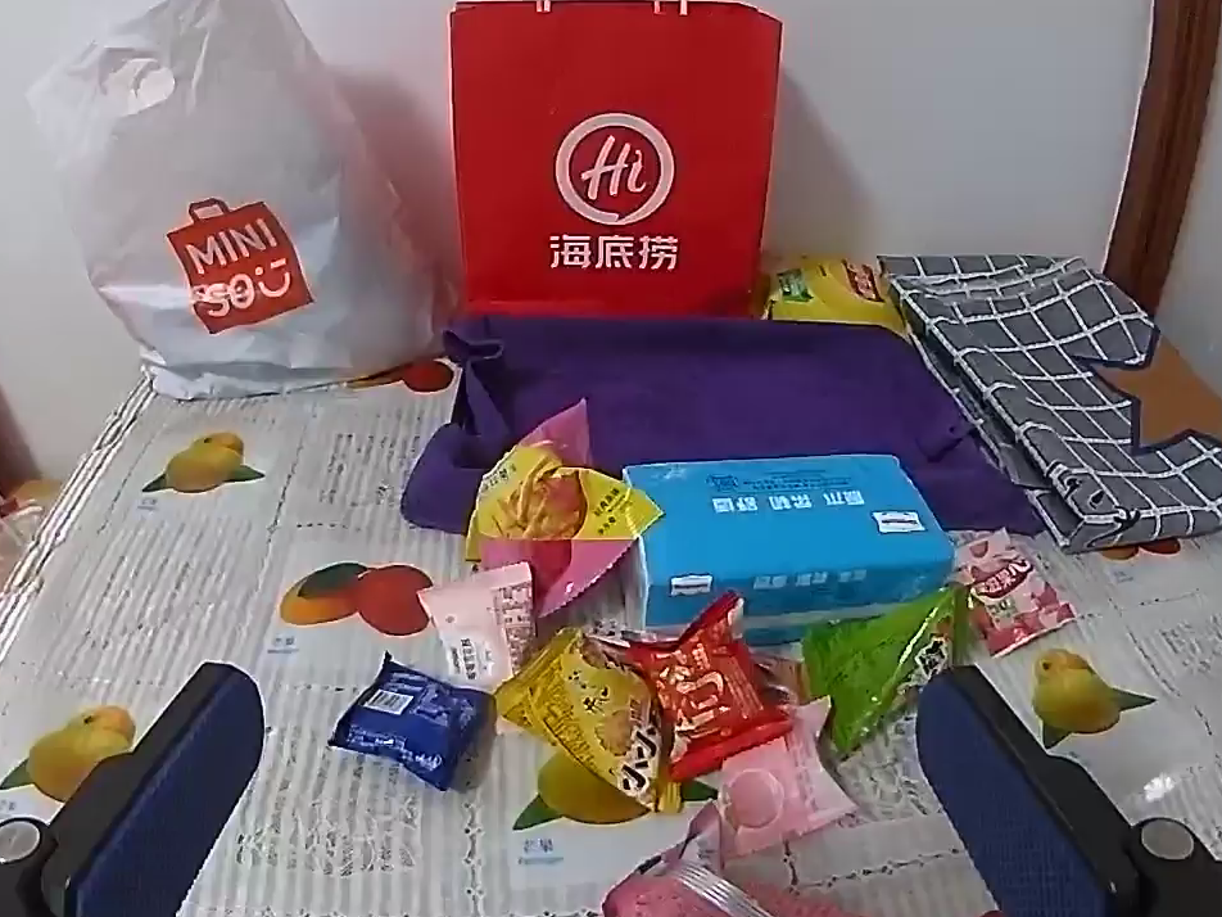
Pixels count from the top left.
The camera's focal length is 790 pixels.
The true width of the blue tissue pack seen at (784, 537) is 9 cm.
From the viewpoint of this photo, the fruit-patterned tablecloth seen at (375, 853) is 27 cm away.
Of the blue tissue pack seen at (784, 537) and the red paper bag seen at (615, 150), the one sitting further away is the red paper bag.
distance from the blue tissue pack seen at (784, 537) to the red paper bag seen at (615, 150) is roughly 31 cm
